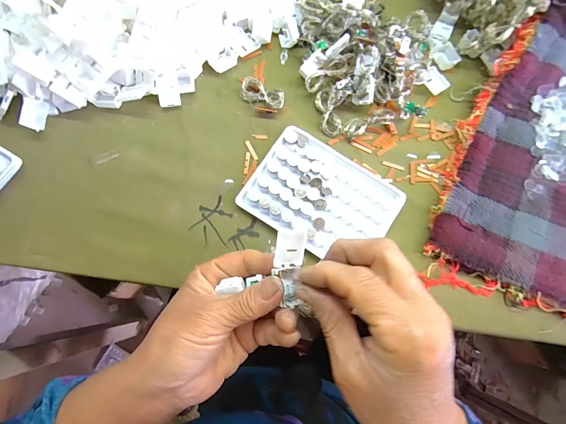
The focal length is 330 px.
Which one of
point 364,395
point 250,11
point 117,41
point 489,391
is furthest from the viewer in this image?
point 489,391

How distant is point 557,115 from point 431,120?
0.115m

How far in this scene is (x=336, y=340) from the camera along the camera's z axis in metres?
0.188

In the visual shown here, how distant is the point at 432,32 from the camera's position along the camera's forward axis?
0.350 metres

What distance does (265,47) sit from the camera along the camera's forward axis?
0.337m

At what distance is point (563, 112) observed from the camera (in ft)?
1.036

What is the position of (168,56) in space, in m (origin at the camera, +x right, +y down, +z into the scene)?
(-0.107, -0.146, 0.307)

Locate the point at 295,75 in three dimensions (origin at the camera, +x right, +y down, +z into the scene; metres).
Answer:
(0.013, -0.140, 0.336)

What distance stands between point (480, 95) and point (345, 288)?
0.271 metres

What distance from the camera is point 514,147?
311 millimetres

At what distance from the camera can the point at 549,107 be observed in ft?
1.044

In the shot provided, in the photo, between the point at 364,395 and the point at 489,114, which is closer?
the point at 364,395

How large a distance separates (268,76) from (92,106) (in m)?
0.172

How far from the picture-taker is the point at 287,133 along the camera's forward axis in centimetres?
31.0

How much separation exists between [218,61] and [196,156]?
4.01 inches

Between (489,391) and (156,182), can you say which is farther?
(489,391)

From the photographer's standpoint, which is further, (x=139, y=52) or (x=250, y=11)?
(x=250, y=11)

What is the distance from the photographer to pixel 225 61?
32.8 centimetres

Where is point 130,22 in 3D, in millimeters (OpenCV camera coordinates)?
(-135, -168, 291)

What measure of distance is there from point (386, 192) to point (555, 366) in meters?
0.950

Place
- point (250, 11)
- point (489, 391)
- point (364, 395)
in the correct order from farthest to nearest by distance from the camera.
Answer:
1. point (489, 391)
2. point (250, 11)
3. point (364, 395)

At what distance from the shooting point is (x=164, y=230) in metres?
0.294

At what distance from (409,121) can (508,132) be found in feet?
0.302
